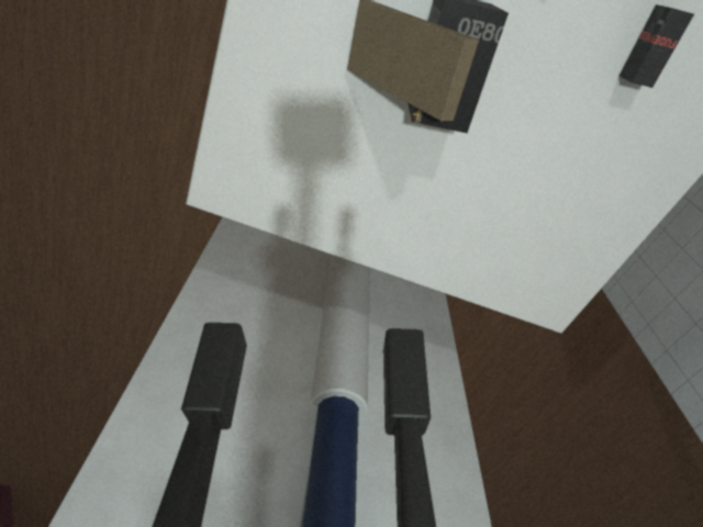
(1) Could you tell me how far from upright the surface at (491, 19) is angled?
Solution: 90°.
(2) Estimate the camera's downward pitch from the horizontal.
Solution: 55°.
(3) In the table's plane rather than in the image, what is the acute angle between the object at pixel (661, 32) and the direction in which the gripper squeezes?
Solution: 79°.
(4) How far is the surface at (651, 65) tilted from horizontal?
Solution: 0°.
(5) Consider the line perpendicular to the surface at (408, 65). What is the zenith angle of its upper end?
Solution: 53°.
